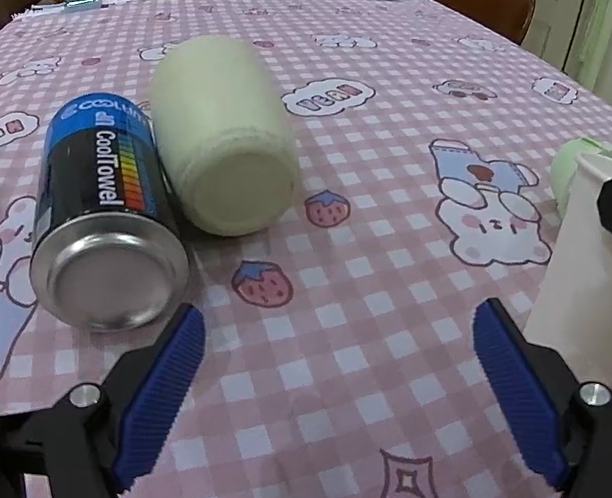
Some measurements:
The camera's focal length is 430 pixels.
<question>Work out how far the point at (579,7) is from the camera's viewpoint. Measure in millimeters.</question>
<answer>1586 millimeters</answer>
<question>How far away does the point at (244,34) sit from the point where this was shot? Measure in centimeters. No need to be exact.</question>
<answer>47 centimeters</answer>
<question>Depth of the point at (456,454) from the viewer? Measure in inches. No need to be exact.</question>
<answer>6 inches</answer>
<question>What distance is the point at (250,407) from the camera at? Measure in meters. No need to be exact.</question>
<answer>0.16 meters</answer>
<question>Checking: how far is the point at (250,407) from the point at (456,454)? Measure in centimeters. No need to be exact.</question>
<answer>8 centimeters</answer>
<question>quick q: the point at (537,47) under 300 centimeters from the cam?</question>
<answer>Yep</answer>
